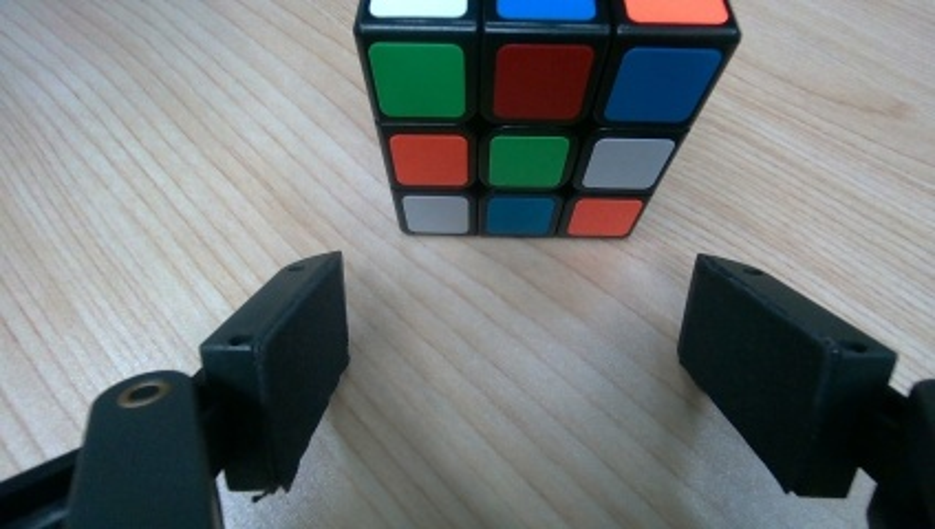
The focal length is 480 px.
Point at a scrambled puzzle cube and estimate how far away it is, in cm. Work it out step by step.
Pixel: (541, 93)
Opposite edges: (375, 119), (693, 119)
Size in the image = 693 - 375 = 318 px
True size ≈ 4.9 cm
Depth = focal length × true size / size in the image = 480 × 4.9 / 318 = 7.4 cm
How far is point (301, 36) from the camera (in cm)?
15.3
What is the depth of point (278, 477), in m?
0.07
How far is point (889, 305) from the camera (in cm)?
10.8
